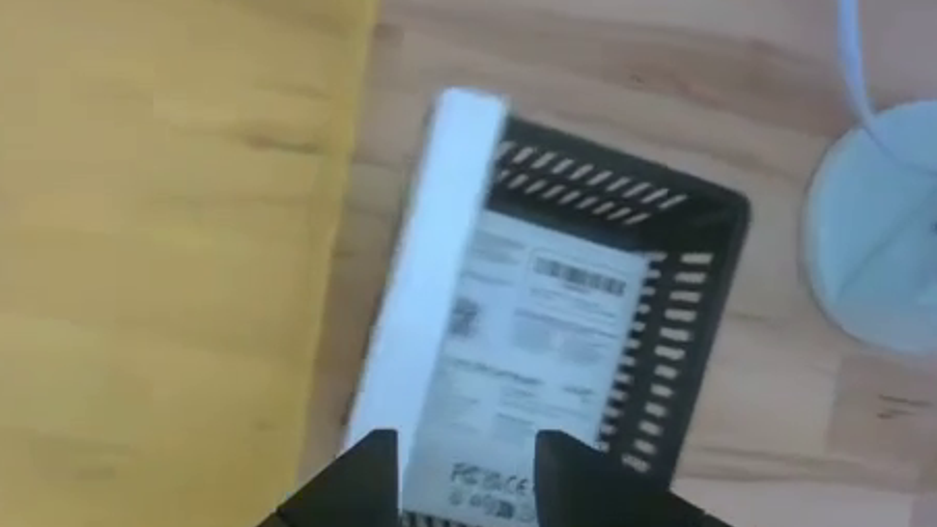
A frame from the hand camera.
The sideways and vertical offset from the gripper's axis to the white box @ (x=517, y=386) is 3.1cm to the right and 5.1cm down.
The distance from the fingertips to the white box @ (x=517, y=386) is 14.8cm.
